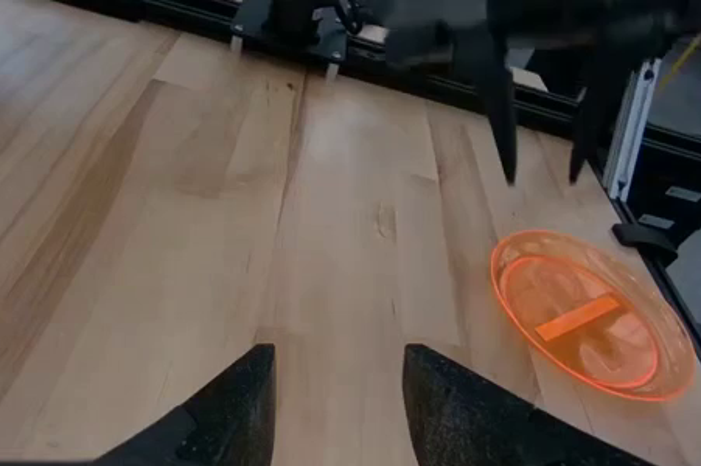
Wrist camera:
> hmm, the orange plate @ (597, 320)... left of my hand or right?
Right
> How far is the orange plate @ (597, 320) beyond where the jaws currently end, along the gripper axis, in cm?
Around 25.0 centimetres
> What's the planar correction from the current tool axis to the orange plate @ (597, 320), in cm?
Right 21.2 centimetres and down 9.9 centimetres
